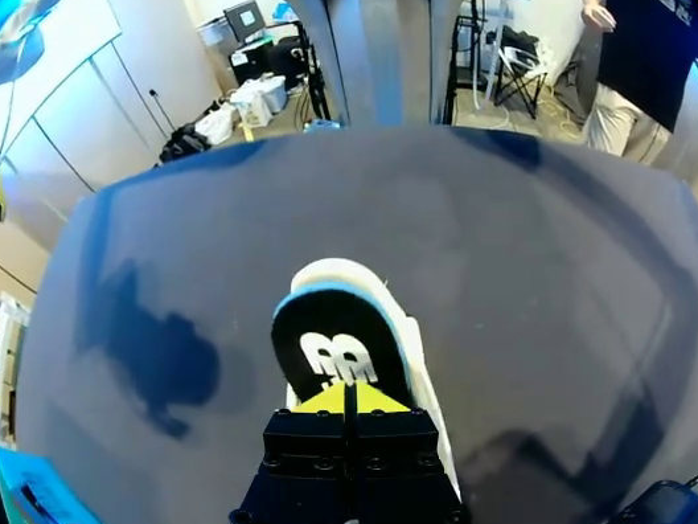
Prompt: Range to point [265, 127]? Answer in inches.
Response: about 75.0 in

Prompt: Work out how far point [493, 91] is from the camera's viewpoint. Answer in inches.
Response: about 70.0 in

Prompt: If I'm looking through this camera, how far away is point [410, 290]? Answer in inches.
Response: about 9.7 in

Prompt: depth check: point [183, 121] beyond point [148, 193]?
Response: yes

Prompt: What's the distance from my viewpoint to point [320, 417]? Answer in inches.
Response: about 3.1 in

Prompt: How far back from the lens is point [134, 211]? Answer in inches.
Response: about 15.8 in

